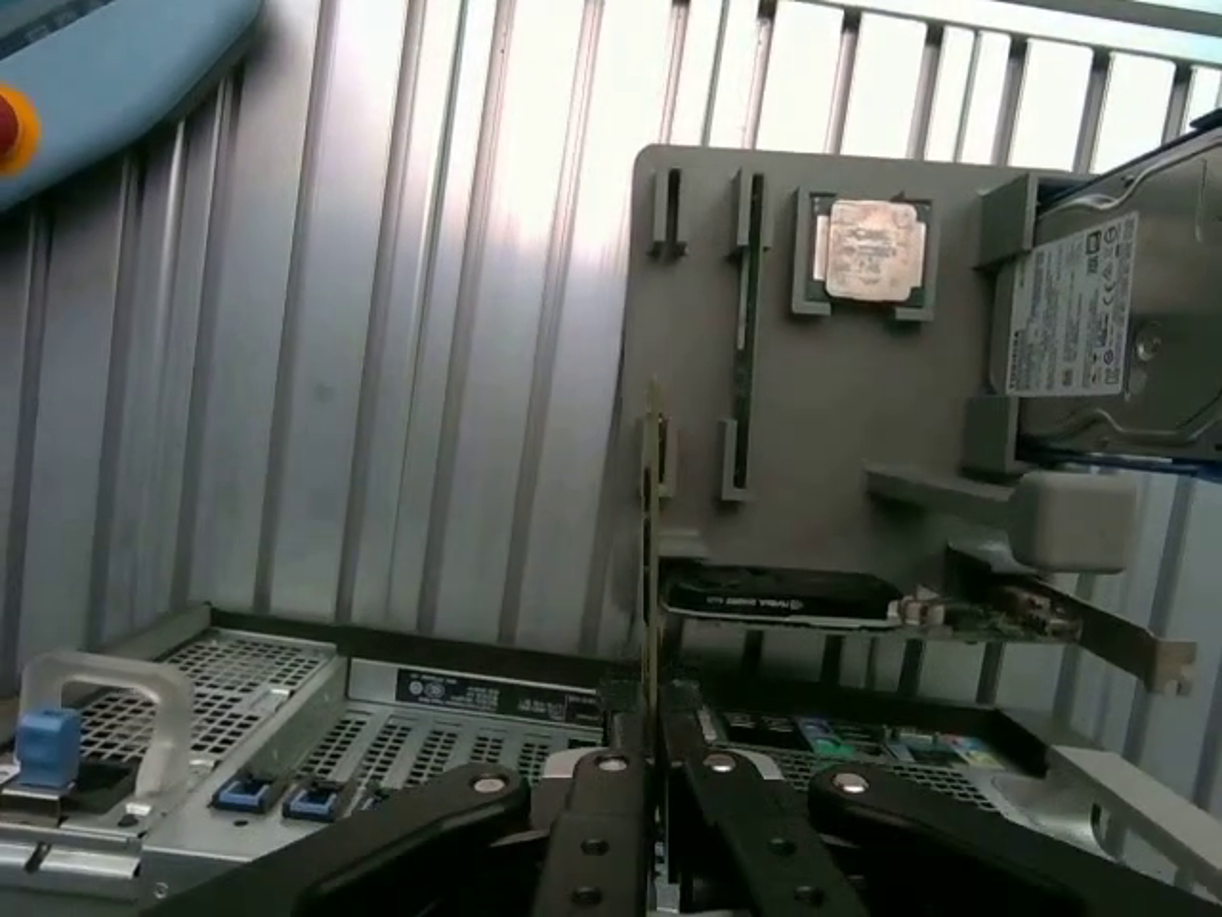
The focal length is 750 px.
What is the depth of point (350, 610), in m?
0.359
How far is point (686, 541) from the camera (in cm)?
33.6
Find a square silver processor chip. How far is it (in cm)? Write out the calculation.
Pixel: (867, 258)
Endpoints: (816, 246), (923, 255)
Apparent size = √((923 - 816)² + (255 - 246)²) = 107 px
Real size ≈ 4.8 cm
Depth = focal length · real size / apparent size = 750 · 4.8 / 107 = 33.6 cm
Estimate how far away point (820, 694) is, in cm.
35.7
